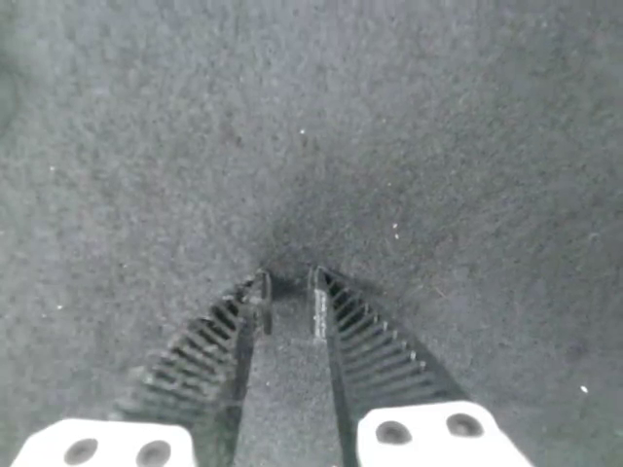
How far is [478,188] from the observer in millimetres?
114

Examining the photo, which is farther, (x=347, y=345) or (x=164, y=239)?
(x=164, y=239)

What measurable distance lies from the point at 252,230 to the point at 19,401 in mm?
90

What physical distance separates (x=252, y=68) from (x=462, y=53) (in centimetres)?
4.9

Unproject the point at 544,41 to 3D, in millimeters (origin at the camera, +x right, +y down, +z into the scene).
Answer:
(55, -43, 103)

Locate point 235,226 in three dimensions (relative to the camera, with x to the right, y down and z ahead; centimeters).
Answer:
(-1.9, 0.0, 11.7)

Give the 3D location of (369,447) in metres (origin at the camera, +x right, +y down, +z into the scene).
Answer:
(0.010, 0.035, 0.070)

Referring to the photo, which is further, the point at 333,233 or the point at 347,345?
the point at 333,233

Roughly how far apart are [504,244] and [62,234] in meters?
0.117

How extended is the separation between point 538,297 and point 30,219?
0.453 feet

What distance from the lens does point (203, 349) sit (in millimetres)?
94

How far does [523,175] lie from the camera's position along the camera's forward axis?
11.2 centimetres

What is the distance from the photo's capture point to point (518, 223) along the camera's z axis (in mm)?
117

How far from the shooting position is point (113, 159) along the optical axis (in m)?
0.112

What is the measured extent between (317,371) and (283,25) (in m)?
0.094

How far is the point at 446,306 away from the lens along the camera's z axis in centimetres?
12.4

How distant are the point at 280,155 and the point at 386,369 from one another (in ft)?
0.185

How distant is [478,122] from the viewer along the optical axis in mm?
108

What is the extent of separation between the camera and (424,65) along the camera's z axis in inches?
4.11

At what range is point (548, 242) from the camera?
11.8cm
